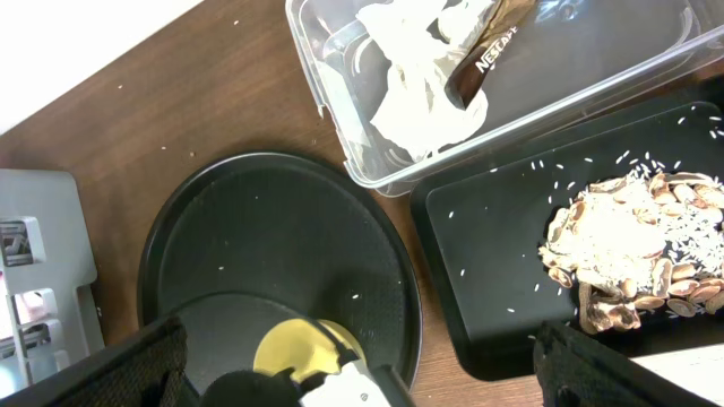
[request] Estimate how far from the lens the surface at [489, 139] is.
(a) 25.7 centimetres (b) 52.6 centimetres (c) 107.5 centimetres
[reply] a
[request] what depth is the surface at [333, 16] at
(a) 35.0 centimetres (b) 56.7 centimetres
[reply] a
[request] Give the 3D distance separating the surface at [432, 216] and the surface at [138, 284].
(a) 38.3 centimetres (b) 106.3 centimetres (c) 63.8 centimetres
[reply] a
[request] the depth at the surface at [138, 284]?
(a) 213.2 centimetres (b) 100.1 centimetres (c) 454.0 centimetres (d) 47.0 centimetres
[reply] d
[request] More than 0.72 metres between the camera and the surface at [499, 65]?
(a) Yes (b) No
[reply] b
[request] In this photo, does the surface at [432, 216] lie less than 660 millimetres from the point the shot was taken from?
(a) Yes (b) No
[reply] a
